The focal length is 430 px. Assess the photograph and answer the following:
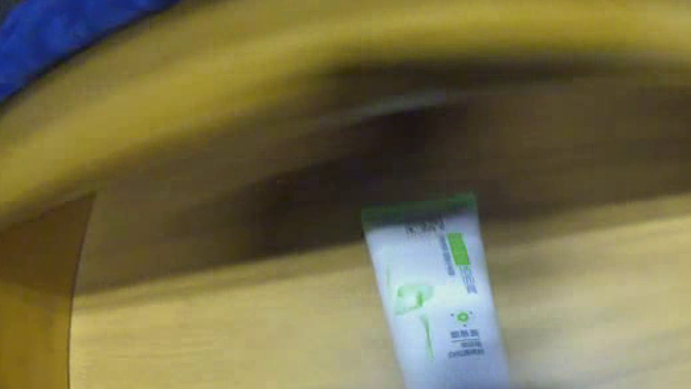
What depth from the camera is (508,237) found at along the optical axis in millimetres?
193

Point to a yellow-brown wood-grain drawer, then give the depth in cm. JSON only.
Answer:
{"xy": [679, 335], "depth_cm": 13.9}

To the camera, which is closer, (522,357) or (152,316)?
(522,357)

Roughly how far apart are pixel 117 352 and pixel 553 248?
0.258 m

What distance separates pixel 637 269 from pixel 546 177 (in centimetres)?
7.1

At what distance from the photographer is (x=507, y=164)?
8.49 inches

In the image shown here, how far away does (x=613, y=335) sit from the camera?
0.493 feet

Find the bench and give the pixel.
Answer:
(413,31)

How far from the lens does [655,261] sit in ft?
0.533

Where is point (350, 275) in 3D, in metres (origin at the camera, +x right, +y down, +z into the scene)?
(0.002, 0.044, 0.204)

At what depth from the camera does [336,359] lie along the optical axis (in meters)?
0.182

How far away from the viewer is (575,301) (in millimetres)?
165

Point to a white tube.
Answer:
(448, 347)

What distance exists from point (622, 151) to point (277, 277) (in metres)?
0.199

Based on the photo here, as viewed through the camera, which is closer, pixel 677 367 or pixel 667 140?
pixel 677 367

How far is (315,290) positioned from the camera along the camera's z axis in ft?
0.672

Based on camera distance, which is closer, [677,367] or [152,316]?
[677,367]

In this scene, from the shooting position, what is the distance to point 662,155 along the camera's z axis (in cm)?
19.3

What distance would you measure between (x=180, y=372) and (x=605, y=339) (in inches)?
8.39

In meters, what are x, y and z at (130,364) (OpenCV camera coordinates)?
(-0.136, 0.101, 0.217)
